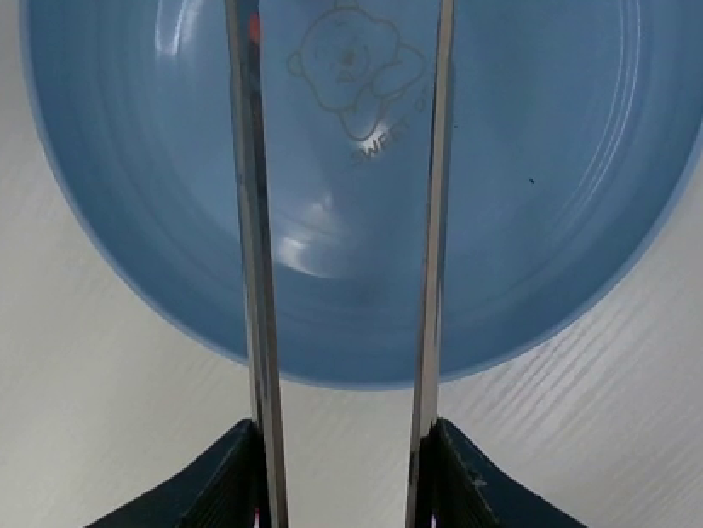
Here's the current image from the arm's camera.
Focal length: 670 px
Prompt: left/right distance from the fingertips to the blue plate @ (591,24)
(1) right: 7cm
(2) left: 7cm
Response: 1

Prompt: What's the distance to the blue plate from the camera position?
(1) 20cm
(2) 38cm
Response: 1

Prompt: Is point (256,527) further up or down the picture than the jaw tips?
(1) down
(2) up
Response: 1

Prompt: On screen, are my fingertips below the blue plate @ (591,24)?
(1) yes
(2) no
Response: 1

